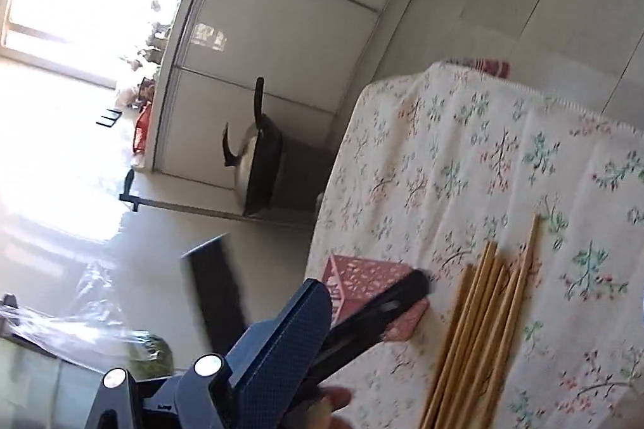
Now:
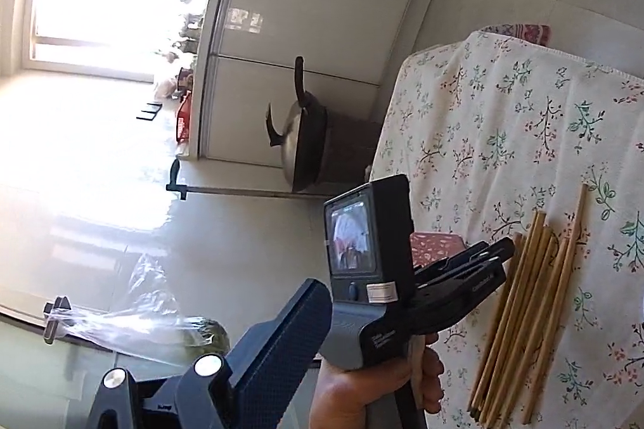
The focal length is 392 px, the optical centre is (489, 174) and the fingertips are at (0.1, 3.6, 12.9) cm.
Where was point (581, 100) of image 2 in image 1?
[537, 132]
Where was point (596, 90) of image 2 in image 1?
[553, 122]
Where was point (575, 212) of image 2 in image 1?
[527, 242]
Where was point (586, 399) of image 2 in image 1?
out of view
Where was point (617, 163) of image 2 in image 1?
[571, 194]
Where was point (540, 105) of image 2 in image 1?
[496, 136]
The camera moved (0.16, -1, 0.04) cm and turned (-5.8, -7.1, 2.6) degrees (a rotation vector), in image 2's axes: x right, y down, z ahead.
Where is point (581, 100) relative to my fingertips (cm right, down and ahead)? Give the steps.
In image 1: (537, 132)
Lens distortion: too large to triangulate
Depth: about 32.5 cm
Right of the camera: about 7.9 cm
Down from the camera: about -6.4 cm
From the fingertips = (right, down, depth) - fingertips = (7.9, -6.4, 32.5) - (0.1, 3.6, 12.9) = (7.8, -10.0, 19.6) cm
Is that point where the fingertips would close? no
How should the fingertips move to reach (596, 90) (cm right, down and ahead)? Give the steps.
In image 1: (553, 122)
Lens distortion: too large to triangulate
Depth: about 31.5 cm
Right of the camera: about 9.0 cm
Down from the camera: about -7.1 cm
From the fingertips = (right, down, depth) - fingertips = (9.0, -7.1, 31.5) - (0.1, 3.6, 12.9) = (8.9, -10.7, 18.6) cm
Is that point where the fingertips would close? no
